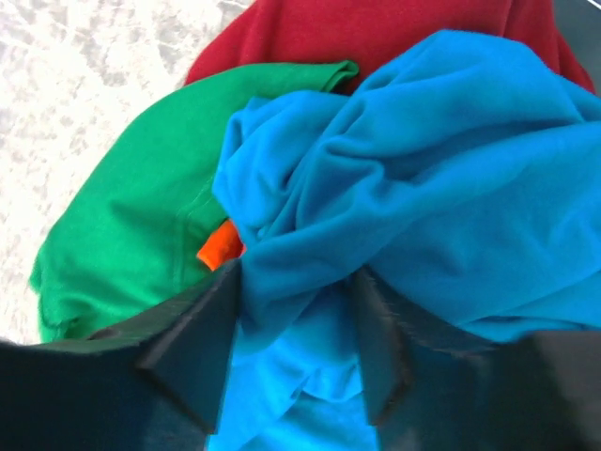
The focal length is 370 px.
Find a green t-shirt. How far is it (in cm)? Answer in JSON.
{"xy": [131, 215], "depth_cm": 17.4}
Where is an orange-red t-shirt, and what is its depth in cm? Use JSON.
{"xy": [221, 246], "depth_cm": 19.1}
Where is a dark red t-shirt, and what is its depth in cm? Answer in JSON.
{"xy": [376, 27], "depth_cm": 14.6}
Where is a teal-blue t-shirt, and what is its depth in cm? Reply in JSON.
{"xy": [422, 169], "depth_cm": 12.0}
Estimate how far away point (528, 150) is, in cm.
10.9
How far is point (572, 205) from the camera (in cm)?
11.6
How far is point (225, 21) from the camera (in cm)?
27.9
